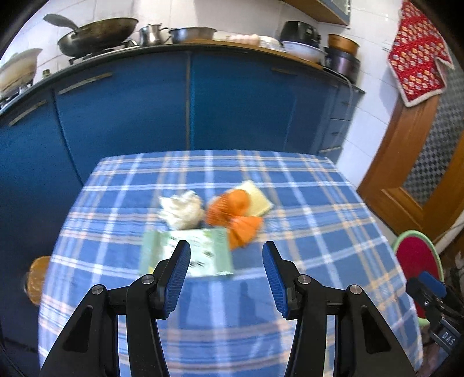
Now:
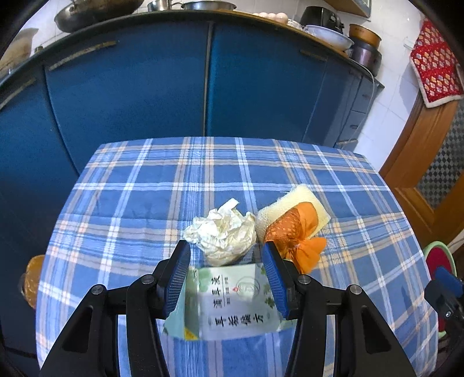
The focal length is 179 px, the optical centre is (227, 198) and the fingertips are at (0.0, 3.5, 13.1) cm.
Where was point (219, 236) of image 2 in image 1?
[174, 207]
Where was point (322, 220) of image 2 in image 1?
[260, 205]
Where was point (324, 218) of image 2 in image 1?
[264, 204]
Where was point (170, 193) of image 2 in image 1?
[153, 191]
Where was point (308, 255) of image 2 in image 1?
[243, 228]
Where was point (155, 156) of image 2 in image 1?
[144, 166]
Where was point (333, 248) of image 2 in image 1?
[274, 228]
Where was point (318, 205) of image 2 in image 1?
[256, 194]
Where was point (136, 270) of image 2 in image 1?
[126, 239]
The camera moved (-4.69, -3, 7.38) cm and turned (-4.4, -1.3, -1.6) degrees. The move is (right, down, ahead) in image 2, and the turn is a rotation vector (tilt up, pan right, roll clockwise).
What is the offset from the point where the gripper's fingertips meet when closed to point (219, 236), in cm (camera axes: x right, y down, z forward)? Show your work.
Same point in image 1: (174, 207)
Lens distortion: small
Corrected for the turn = (174, 207) rotated by (4.4, 1.3, 1.6) degrees = (178, 192)
Shift in y = 192 - 236 = -44 px
Pixels from centre = 192 - 198 = -6 px
Depth = (focal length × move down - pixels from centre × move ahead) / shift = (179 × (-3) - (-6) × 7.38) / (-44) = (-537 - (-44.28)) / (-44) = -492.72 / (-44) = 11.2 cm
Right of the camera = (x - centre x) × depth / focal length = (219 - 227) × 11.2 / 179 = -0.5 cm
Down from the camera = (y - centre y) × depth / focal length = (236 - 198) × 11.2 / 179 = 2.4 cm
Offset = (right, down, depth) - fingertips = (-0.5, 2.4, 11.2) - (0.0, 3.5, 13.1) = (-0.5, -1.1, -1.9) cm
Between the fingers? maybe
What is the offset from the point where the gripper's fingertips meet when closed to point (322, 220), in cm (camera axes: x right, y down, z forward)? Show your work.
Same point in image 1: (260, 205)
Lens distortion: too large to triangulate
Depth by eye ≈ 17.6 cm
Right of the camera ≈ 10.3 cm
Down from the camera ≈ 2.4 cm
Offset = (right, down, depth) - fingertips = (10.3, 2.4, 17.6) - (0.0, 3.5, 13.1) = (10.3, -1.1, 4.5) cm
Between the fingers? no
